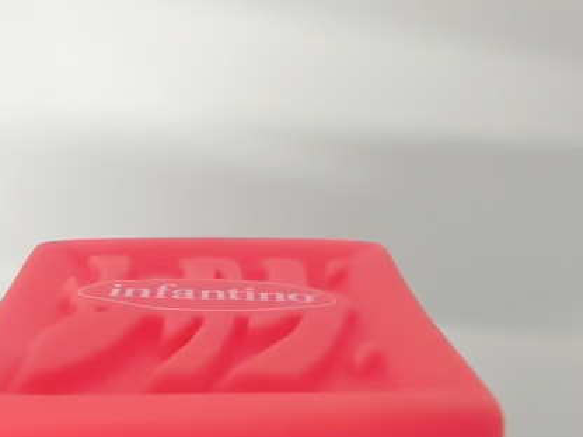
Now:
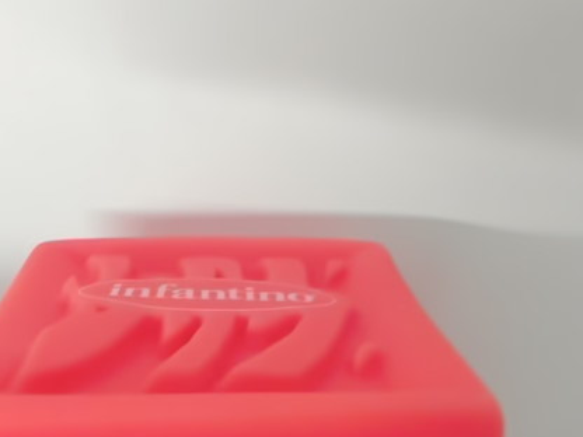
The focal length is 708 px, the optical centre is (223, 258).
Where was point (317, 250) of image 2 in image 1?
moved
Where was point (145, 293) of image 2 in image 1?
moved
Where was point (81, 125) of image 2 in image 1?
out of view
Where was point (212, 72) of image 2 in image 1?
out of view
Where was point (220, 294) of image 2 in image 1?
moved
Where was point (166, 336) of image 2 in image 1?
moved
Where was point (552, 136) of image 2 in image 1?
out of view
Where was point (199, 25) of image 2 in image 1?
out of view
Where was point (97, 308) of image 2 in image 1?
moved
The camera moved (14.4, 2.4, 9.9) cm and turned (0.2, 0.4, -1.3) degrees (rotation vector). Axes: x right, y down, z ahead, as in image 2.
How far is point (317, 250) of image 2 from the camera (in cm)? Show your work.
In image 1: it moved, so can't triangulate
Depth ≈ 10.0 cm
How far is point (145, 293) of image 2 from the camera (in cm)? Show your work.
In image 1: it moved, so can't triangulate
Depth ≈ 8.4 cm
